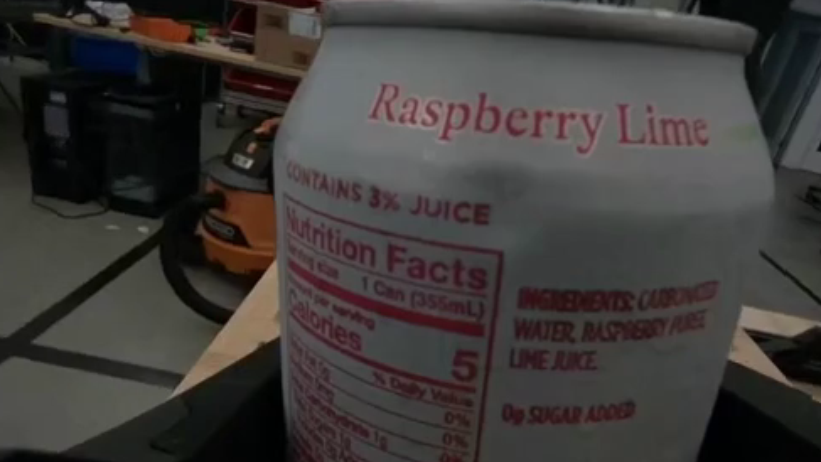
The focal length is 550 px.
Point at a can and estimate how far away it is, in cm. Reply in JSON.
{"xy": [523, 169], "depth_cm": 5.5}
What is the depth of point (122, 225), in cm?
236.6
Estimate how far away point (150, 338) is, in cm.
173.2
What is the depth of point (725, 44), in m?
0.062
